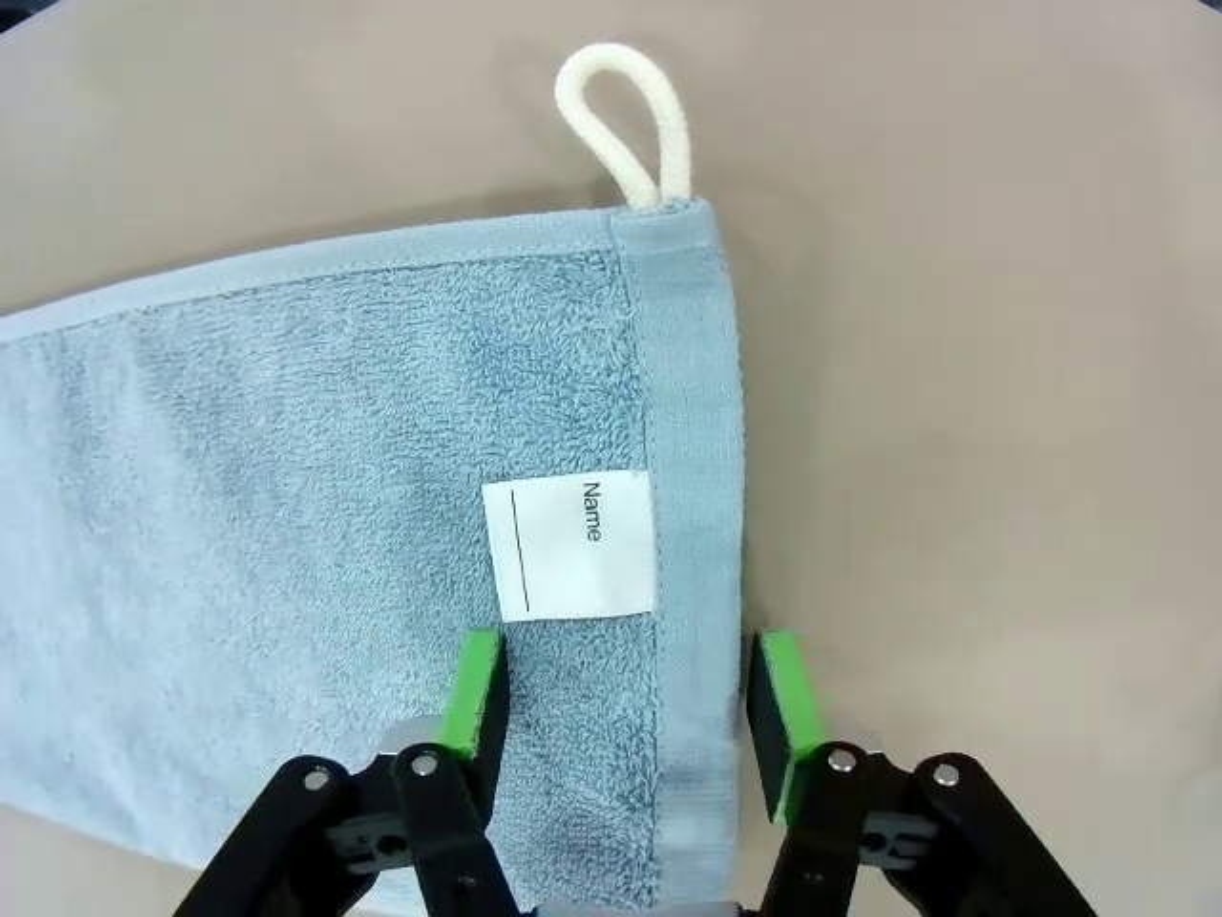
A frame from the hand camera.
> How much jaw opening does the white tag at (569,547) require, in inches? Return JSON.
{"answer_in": 1.3}
